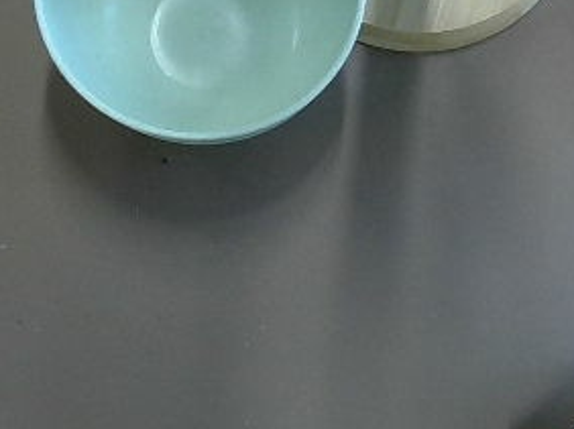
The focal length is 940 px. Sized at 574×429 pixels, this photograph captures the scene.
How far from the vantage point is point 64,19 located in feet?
1.289

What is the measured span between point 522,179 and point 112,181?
18.5 cm

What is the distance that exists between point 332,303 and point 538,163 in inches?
4.49

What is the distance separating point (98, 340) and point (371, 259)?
125 mm

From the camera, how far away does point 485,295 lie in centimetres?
41.5

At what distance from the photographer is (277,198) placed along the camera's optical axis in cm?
42.4

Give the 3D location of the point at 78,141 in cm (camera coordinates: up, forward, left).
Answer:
(3.3, 42.8, 9.5)

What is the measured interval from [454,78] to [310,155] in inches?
3.02

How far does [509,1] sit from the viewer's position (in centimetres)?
43.4

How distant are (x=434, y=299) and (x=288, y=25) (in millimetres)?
139

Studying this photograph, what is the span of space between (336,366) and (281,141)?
0.344 feet

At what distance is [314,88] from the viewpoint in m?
0.375

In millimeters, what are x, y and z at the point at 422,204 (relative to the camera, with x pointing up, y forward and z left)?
(5, 424, -61)

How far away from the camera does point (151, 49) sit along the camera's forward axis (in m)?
0.428

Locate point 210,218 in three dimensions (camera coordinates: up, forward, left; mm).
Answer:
(-2, 421, 34)

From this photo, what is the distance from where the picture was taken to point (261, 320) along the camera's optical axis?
0.412 m

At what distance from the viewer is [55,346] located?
0.409 meters

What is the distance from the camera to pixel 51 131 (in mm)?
429
